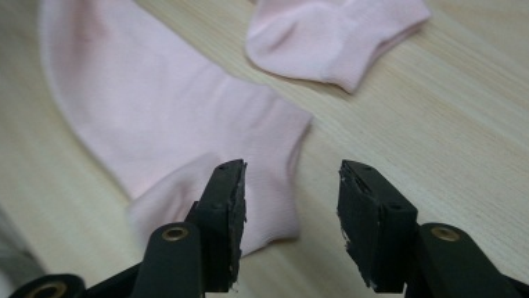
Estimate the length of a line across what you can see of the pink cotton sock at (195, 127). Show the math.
Real size ≈ 13.0 cm
Endpoints: (66, 115), (301, 137)
Apparent size = √((301 - 66)² + (137 - 115)²) = 236 px
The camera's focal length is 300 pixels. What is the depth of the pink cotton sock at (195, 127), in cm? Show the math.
Depth = focal length · real size / apparent size = 300 · 13.0 / 236 = 16.5 cm
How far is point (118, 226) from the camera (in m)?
0.142
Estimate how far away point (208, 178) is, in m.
0.142
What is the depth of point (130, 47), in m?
0.177
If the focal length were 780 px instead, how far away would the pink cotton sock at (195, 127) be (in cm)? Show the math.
Depth = focal length · real size / apparent size = 780 · 13.0 / 236 = 43.0 cm
